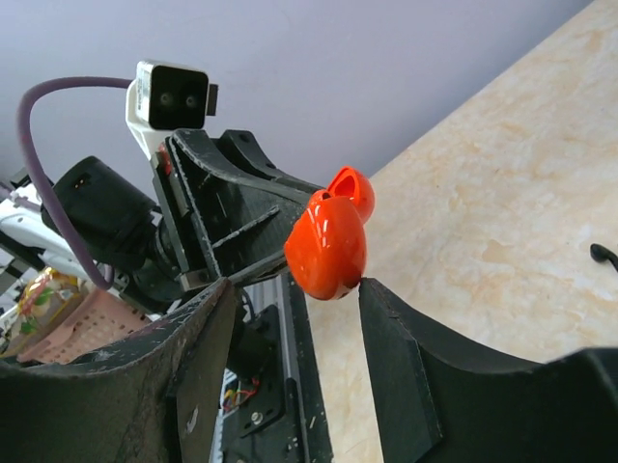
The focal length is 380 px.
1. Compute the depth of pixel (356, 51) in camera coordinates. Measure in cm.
~63.2 centimetres
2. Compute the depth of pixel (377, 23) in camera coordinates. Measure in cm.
~61.5 centimetres
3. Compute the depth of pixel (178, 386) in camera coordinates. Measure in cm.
~7.8 centimetres
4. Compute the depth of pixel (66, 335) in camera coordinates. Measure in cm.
~79.5 centimetres
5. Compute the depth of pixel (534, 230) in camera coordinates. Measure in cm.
~38.2 centimetres
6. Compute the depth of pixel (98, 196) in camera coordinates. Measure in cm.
~27.4 centimetres
